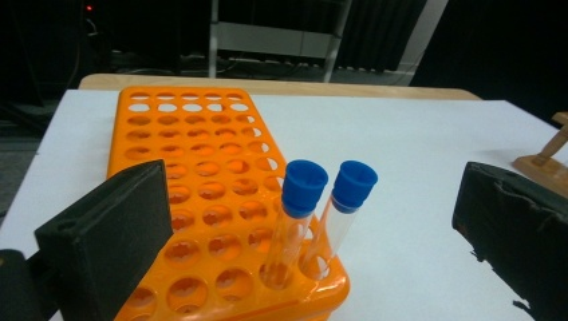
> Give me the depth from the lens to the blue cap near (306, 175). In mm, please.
About 113 mm
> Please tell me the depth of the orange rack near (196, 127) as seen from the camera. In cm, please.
About 24.6 cm
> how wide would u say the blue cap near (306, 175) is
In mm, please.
About 14 mm
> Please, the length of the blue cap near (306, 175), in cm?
About 2.3 cm
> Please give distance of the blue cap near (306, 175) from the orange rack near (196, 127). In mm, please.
About 160 mm
